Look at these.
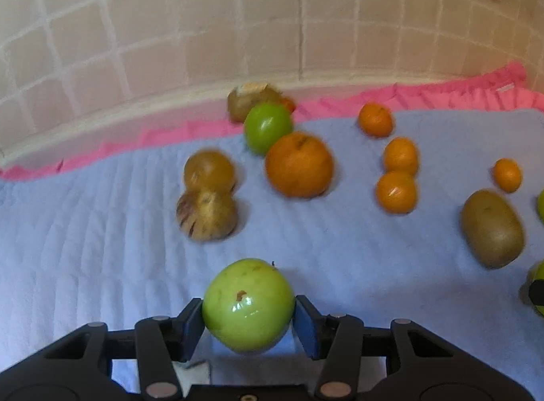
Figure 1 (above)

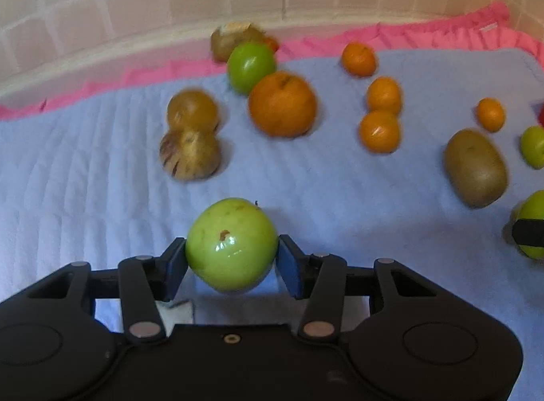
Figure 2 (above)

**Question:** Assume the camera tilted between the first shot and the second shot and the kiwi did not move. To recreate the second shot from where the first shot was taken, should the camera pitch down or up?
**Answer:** down

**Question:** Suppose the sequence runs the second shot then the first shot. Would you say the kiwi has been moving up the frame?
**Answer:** no

